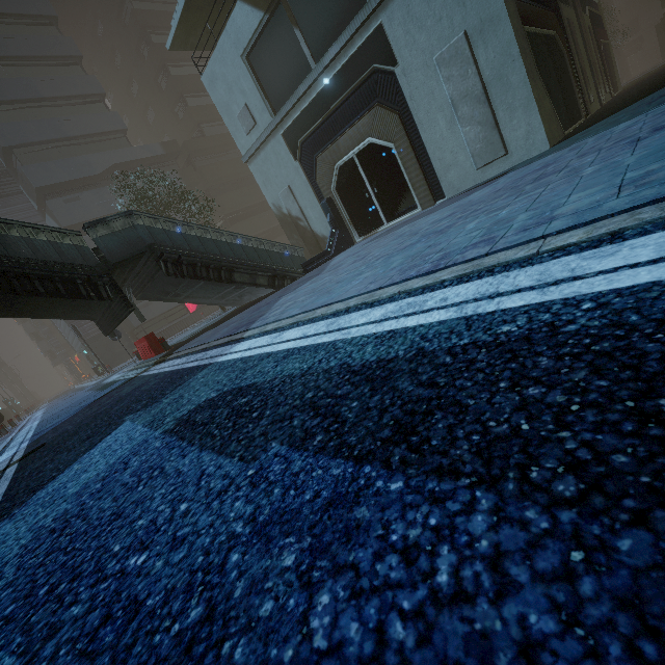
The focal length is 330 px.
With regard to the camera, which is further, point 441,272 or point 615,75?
point 615,75

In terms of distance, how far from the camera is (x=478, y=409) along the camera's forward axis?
1213 mm

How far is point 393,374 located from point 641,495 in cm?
114

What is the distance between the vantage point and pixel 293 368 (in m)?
2.80

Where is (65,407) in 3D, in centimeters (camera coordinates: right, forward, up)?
(-1052, 1312, -297)

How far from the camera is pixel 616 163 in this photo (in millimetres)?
3465

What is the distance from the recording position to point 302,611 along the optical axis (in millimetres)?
857

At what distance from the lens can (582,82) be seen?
45.6 feet

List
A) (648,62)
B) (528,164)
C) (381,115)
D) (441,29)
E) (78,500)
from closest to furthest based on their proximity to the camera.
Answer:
(78,500) → (528,164) → (441,29) → (381,115) → (648,62)

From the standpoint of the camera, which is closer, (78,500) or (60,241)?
(78,500)

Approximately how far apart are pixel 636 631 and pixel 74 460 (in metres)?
4.83

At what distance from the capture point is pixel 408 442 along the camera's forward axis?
124 centimetres

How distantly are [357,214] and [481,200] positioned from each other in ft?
28.5

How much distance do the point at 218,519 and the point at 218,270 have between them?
10.7 meters

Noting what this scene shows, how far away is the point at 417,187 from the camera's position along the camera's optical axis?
12195 mm

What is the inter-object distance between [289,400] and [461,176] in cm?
1148

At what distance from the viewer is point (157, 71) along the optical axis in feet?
109

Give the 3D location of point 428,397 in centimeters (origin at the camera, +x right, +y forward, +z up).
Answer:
(42, 144, -28)

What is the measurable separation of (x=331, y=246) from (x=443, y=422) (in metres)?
13.3

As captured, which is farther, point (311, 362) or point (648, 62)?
point (648, 62)

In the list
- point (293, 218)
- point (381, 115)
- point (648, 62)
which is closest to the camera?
point (381, 115)

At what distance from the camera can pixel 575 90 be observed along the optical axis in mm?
12812

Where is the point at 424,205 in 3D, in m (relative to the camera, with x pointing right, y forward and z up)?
(3.42, 12.37, 4.73)
